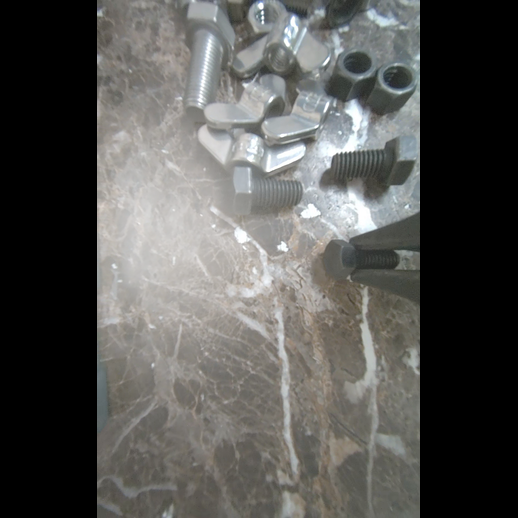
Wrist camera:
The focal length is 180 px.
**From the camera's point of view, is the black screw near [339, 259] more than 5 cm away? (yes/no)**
yes

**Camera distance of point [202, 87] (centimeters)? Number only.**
9.9

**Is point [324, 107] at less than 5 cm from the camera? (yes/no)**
no

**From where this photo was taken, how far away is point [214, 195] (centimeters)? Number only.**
10.7

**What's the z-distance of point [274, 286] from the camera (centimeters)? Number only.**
10.0

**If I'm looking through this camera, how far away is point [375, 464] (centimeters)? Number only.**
8.9

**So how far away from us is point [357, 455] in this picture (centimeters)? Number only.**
9.0

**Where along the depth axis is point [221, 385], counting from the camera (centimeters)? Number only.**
9.5

